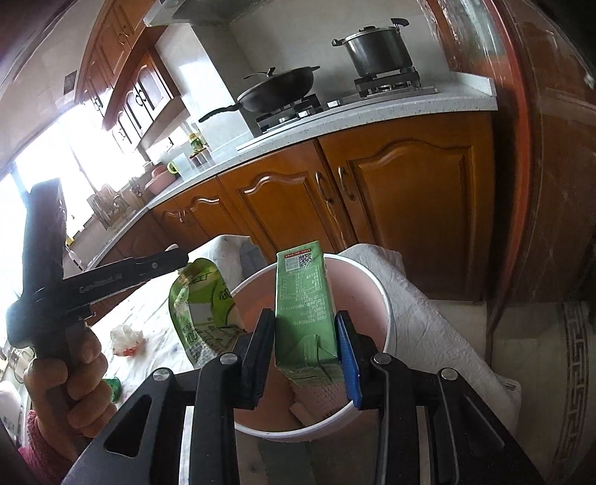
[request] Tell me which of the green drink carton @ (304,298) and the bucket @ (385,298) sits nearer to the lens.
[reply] green drink carton
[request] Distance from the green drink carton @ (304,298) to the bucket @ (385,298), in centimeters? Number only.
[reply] 9.1
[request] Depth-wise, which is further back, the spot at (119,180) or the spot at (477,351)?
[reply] spot at (119,180)
